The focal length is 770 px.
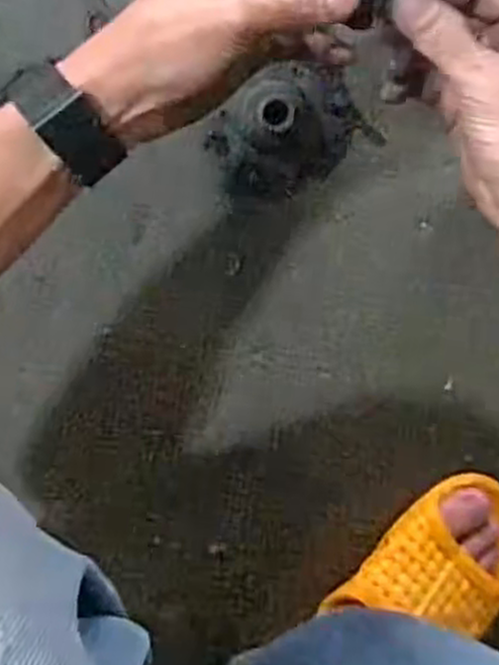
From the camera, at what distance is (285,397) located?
543 mm

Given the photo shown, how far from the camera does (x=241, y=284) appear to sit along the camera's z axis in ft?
1.68

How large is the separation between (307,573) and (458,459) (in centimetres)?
12.8

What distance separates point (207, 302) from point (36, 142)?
23.6 centimetres

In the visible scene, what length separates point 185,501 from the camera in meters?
0.54

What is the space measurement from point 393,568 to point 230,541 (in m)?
0.11

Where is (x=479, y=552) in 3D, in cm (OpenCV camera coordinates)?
(15.7, 14.3, 55.6)

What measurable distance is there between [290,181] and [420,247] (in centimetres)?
10.2

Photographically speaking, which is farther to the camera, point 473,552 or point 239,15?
point 473,552

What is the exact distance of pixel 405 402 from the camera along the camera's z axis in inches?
21.69

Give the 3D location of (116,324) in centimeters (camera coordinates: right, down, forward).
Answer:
(-8.6, -0.8, 51.5)

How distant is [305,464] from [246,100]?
252mm

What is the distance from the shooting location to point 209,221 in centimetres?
49.6

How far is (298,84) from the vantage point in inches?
18.33

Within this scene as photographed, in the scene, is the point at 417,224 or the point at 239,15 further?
the point at 417,224

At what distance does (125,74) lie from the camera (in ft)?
0.95

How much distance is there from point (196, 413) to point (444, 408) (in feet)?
0.56

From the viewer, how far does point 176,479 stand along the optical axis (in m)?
0.53

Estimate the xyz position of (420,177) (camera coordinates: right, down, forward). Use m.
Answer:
(0.115, -0.103, 0.499)

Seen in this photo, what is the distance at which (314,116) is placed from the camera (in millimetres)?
477
